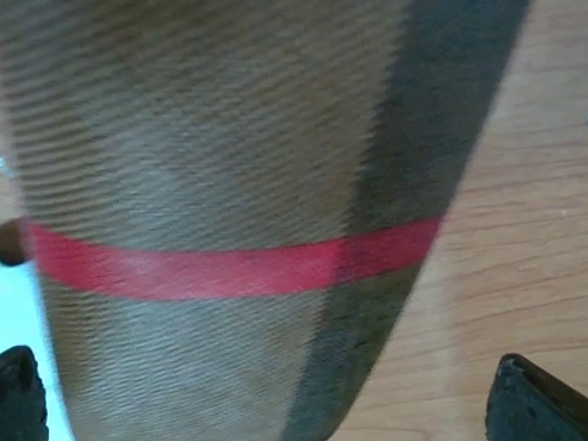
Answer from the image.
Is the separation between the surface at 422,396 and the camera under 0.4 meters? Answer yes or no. yes
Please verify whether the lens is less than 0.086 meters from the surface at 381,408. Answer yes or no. no
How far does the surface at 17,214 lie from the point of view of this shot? 0.114 meters.
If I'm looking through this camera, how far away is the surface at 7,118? That's 0.097 meters.
